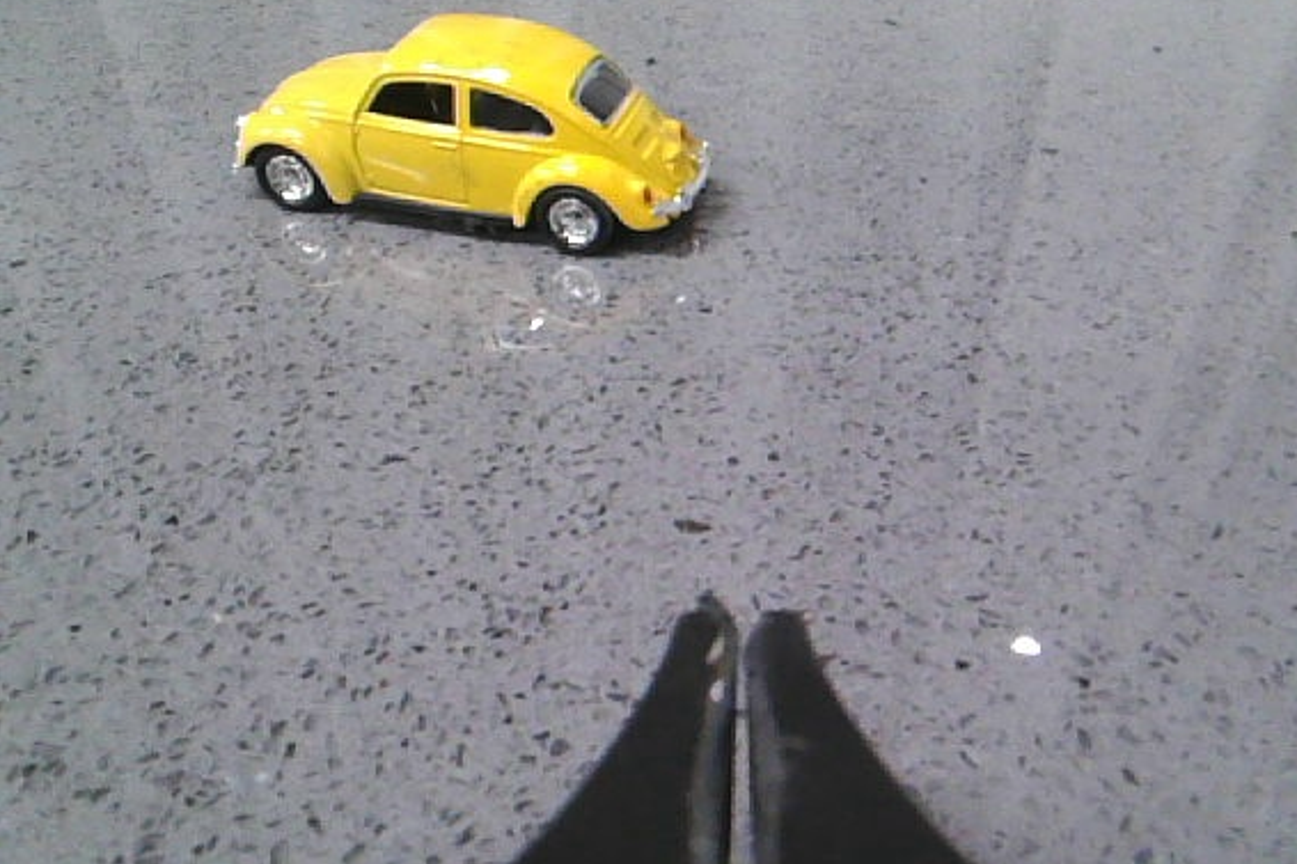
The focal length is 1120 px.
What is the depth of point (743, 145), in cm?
30.9
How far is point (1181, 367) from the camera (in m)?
0.233
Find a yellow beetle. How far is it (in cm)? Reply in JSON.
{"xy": [489, 115], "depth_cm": 24.8}
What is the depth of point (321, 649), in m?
0.168
